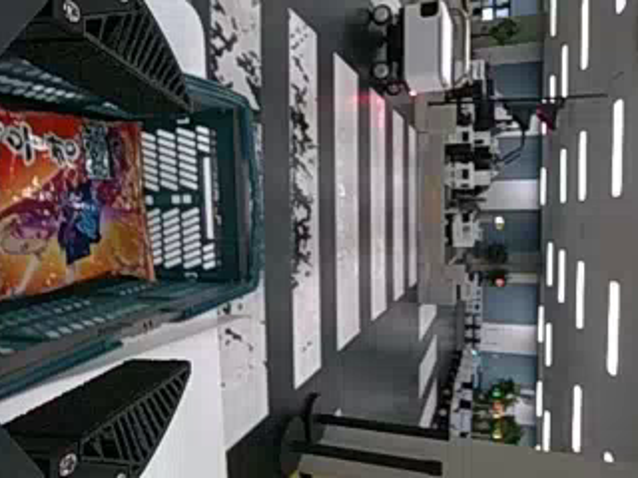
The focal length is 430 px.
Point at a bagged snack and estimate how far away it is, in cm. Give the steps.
Position in the image: (68, 224)
Endpoints: (70, 116), (73, 284)
Size in the image = sqrt((73 - 70)^2 + (284 - 116)^2) = 168 px
Actual size ≈ 14.7 cm
Depth = focal length * actual size / size in the image = 430 * 14.7 / 168 = 37.6 cm
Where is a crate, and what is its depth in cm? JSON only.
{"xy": [192, 255], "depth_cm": 47.5}
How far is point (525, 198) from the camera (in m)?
12.745
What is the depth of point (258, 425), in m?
2.208
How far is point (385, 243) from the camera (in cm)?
464.1
